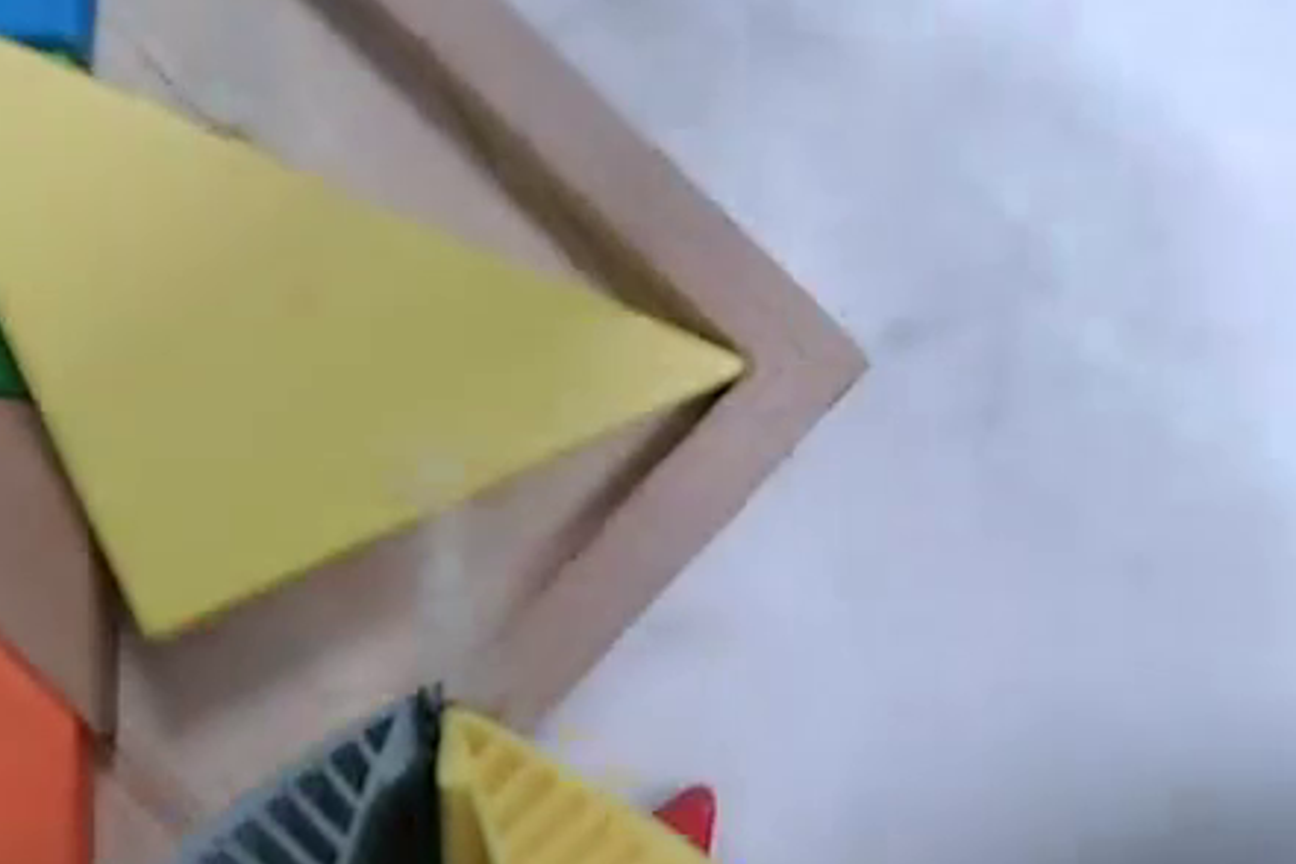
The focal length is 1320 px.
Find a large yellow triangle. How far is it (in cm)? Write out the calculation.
Position in the image: (271, 371)
Endpoints: (121, 586), (297, 176)
Span in the image = sqrt((297 - 121)**2 + (586 - 176)**2) = 446 px
Actual span ~ 4.6 cm
Depth = focal length * actual span / span in the image = 1320 * 4.6 / 446 = 13.6 cm
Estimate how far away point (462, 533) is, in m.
0.15
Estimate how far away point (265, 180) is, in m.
0.14
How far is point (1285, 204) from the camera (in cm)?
15.8
